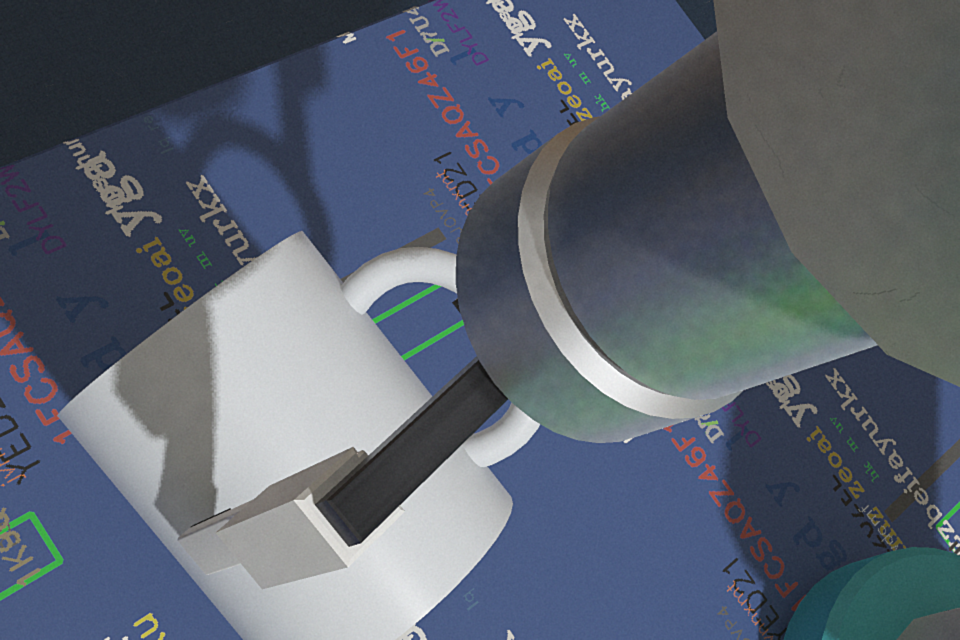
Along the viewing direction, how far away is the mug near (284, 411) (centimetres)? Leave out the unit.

28.6

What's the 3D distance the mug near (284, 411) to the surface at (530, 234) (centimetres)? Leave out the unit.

11.9

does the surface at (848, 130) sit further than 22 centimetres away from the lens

No.

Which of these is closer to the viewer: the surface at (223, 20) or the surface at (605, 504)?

surface at (605, 504)

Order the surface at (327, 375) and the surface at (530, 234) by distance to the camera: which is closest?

surface at (530, 234)

